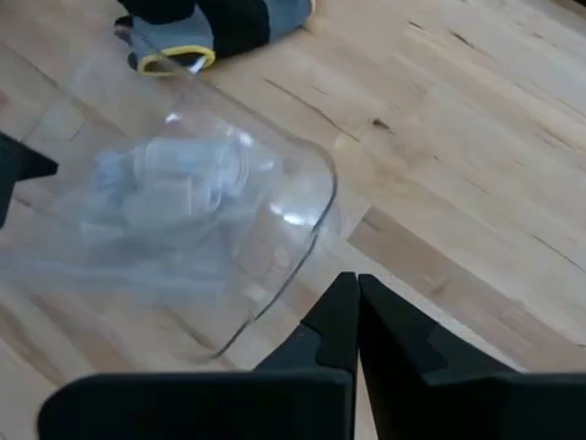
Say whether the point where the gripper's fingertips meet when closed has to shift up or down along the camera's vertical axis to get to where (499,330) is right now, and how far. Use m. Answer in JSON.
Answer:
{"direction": "down", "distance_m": 0.085}

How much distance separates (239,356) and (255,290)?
68mm

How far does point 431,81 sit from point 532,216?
16.5cm

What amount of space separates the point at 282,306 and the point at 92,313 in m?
0.210

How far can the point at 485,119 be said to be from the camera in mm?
372

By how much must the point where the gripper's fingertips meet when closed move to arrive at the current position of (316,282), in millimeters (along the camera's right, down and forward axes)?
(6, 44, 285)

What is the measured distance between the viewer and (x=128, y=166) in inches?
17.44

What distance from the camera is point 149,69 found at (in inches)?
16.84

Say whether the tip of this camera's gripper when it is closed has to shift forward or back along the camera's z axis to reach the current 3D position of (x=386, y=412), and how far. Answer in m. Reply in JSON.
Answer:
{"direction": "back", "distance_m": 0.033}

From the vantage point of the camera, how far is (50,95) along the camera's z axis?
46.9cm

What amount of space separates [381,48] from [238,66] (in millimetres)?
151

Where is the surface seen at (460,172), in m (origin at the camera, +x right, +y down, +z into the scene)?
(0.164, -0.046, 0.373)

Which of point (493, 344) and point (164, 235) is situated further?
point (164, 235)

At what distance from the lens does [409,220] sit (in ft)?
1.245

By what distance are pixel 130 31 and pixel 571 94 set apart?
45.7 cm

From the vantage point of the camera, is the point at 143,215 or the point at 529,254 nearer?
the point at 529,254

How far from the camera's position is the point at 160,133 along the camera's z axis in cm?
43.8

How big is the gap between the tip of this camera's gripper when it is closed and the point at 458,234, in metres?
0.297

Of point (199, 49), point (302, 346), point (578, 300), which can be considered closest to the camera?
point (302, 346)

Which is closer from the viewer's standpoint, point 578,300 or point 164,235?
point 578,300

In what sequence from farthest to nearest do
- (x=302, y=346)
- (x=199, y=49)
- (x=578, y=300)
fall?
(x=199, y=49)
(x=578, y=300)
(x=302, y=346)

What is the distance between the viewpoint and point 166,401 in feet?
0.118

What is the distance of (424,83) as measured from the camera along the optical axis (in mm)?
386

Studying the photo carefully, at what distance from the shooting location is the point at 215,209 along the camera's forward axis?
419 millimetres

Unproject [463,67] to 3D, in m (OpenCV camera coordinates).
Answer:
(0.169, -0.151, 0.380)

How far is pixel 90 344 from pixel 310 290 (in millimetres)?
246

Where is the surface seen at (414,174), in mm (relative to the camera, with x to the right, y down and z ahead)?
(120, -45, 382)
